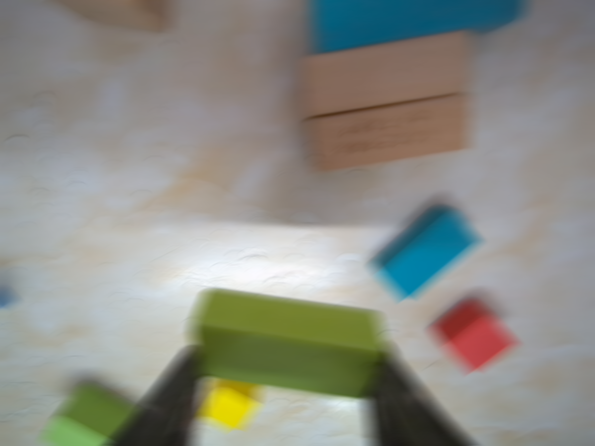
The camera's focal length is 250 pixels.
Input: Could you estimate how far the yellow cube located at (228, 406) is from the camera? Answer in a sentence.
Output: The yellow cube located at (228, 406) sits about 150 mm away.
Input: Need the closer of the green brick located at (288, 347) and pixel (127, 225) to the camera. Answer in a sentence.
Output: I'd say the green brick located at (288, 347).
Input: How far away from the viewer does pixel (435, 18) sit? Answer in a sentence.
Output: That's 110 mm.
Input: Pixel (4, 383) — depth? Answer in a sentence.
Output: That's 169 mm.
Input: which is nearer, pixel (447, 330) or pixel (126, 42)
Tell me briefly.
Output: Closer: pixel (126, 42)
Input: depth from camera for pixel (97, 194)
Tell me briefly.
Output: Maybe 137 mm.
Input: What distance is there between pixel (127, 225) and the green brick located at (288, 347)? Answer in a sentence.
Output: It's about 122 mm.
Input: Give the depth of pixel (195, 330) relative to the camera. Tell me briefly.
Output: 78 mm, roughly.
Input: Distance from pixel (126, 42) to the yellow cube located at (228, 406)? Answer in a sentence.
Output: My estimate is 195 mm.
